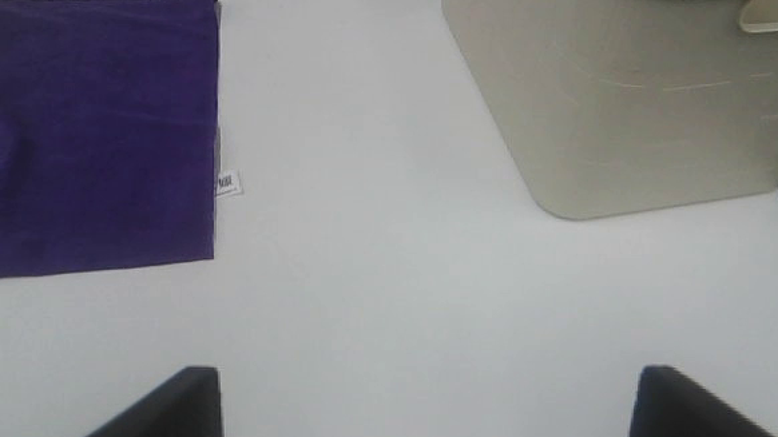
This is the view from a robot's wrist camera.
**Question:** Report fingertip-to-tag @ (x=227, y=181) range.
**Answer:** 39 cm

